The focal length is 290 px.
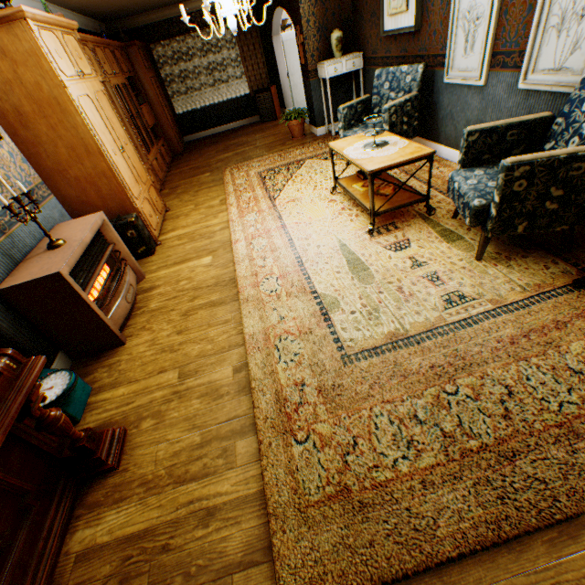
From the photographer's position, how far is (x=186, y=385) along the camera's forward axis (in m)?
2.31

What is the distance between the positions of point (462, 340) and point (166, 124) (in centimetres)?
902

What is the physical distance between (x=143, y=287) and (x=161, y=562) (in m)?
2.75

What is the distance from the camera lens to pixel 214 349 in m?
2.53

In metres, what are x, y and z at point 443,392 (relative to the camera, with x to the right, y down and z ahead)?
(0.93, 0.62, 1.80)

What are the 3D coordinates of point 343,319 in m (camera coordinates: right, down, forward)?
(0.42, 0.22, 2.42)

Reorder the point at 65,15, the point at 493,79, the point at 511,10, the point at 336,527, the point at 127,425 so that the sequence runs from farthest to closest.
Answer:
the point at 65,15 → the point at 493,79 → the point at 511,10 → the point at 127,425 → the point at 336,527

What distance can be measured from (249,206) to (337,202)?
1441mm

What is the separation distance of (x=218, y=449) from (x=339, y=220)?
283 cm

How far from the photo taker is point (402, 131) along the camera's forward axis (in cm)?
423

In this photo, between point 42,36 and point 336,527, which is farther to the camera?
point 42,36

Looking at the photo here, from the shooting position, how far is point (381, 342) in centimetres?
218

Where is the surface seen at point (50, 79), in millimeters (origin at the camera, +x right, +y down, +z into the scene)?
(-2491, -2199, 3014)

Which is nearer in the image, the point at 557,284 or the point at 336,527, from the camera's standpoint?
the point at 336,527

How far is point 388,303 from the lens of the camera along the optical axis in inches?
96.4

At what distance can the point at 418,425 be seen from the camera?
170 centimetres

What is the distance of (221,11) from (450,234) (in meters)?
3.06

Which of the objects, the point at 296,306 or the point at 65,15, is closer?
the point at 296,306

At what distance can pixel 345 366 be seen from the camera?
208 cm

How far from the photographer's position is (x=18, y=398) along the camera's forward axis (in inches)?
51.9

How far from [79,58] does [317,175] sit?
3.49 metres

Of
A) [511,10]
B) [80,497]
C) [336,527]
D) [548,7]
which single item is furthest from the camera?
[511,10]

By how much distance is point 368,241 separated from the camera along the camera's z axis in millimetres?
3193
